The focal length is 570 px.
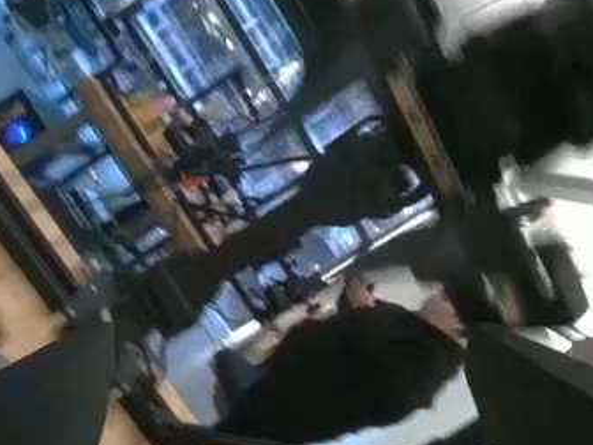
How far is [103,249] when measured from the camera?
2849 mm

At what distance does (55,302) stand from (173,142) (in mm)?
1480

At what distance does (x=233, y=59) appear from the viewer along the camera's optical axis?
4202 mm

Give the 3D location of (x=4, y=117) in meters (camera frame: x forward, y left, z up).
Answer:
(2.286, 1.211, 0.436)

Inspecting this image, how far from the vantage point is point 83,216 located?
2.85 m

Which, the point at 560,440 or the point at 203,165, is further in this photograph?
the point at 203,165

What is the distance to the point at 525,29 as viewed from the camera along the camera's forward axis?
21.0 cm

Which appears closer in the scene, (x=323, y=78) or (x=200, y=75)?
(x=323, y=78)

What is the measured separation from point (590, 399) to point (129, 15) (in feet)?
14.71

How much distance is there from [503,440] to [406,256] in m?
0.13

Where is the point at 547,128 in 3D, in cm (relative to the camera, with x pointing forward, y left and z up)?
(21.7, -9.1, 3.4)

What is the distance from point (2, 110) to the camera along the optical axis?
2.29 m

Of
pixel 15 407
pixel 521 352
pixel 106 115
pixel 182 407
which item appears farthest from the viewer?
pixel 106 115

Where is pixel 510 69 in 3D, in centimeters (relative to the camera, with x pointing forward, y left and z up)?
(21.5, -7.7, 5.5)

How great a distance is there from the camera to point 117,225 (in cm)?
302.0

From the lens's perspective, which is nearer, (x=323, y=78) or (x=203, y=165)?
(x=323, y=78)

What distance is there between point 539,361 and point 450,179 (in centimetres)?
14.8

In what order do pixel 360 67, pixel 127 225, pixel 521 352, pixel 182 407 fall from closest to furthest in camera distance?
pixel 521 352
pixel 360 67
pixel 182 407
pixel 127 225

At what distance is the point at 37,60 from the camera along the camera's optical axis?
4033mm

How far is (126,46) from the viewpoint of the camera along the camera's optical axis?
410.1 cm

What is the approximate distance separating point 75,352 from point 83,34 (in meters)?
4.47

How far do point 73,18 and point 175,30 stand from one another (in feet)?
2.43

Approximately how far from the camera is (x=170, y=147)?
2.05m
